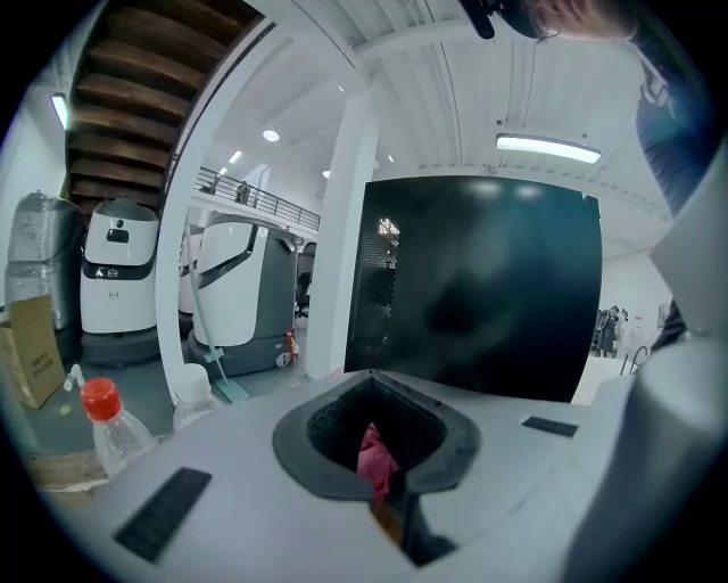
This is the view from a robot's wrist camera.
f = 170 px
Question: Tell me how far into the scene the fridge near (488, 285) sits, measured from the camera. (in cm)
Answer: 19.5

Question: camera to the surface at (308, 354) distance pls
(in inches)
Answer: 47.0

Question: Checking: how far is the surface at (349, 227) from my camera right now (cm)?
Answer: 105.5

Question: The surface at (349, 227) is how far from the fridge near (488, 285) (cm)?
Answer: 97.8

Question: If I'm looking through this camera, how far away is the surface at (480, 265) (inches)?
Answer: 7.9

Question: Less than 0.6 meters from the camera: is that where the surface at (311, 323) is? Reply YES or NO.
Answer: NO

